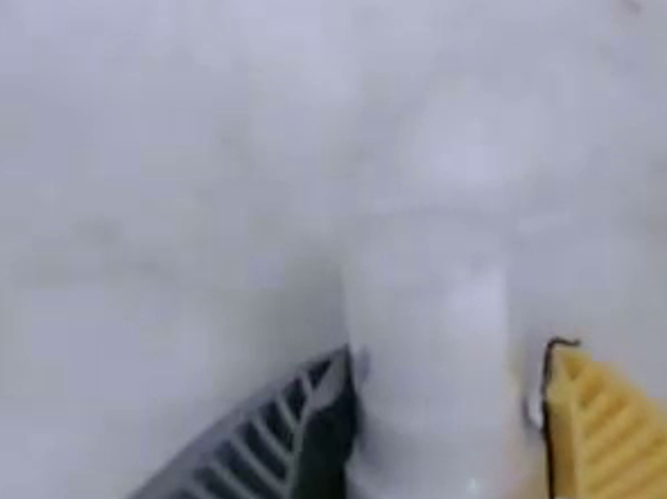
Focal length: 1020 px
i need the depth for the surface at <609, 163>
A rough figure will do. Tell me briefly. Roughly 14 centimeters.
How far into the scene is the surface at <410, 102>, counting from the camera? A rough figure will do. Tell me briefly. That's 14 centimeters.
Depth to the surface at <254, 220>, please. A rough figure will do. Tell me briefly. Its depth is about 14 centimeters.
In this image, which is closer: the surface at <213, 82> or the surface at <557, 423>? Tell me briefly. The surface at <557, 423> is the nearer one.
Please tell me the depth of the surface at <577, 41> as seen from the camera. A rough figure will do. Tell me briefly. Depth: 13 centimeters.
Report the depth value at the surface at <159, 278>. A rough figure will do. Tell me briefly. 15 centimeters or so.
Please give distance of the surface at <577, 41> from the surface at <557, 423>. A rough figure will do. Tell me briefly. Estimated: 5 centimeters.
